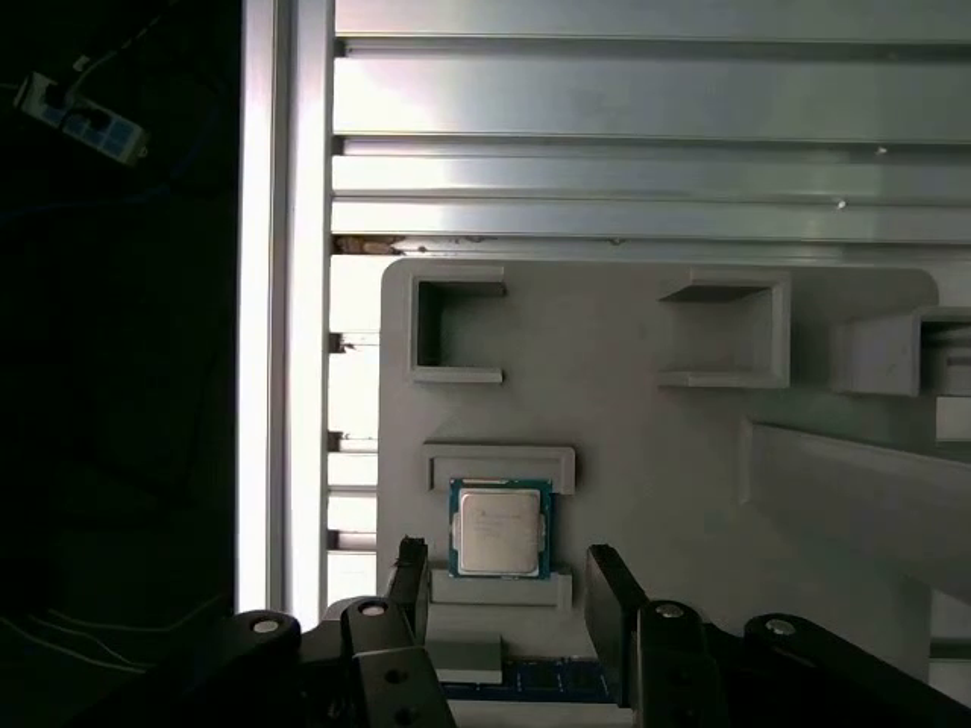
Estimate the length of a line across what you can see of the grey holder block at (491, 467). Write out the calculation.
Real span: about 5.5 cm
Opposite edges: (425, 466), (573, 470)
Span in pixels = sqrt((573 - 425)^2 + (470 - 466)^2) = 148 px
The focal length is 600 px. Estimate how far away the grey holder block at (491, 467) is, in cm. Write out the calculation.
Depth = focal length * real span / span in pixels = 600 * 5.5 / 148 = 22.3 cm
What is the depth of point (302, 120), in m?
0.24
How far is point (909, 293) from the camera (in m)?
0.23
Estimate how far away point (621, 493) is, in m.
0.23
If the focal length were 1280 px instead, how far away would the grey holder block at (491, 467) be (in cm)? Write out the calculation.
Depth = focal length * real span / span in pixels = 1280 * 5.5 / 148 = 47.6 cm
